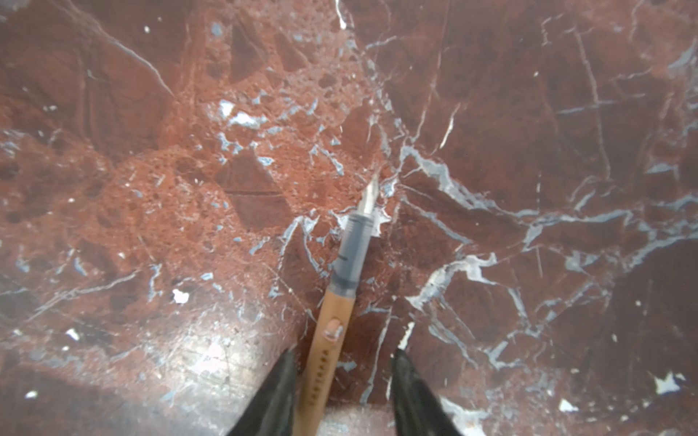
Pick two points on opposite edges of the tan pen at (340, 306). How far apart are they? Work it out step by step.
Actual span ≈ 1.2 cm
Edges: (322, 302), (352, 310)
Span in the image = √((352 − 322)² + (310 − 302)²) = 31 px
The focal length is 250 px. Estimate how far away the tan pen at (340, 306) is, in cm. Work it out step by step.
Distance = focal length × actual span / span in the image = 250 × 1.2 / 31 = 9.7 cm
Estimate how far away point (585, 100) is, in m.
0.111
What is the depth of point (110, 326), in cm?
9.7
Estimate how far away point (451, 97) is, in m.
0.107
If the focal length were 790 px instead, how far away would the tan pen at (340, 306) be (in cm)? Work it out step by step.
Distance = focal length × actual span / span in the image = 790 × 1.2 / 31 = 30.6 cm
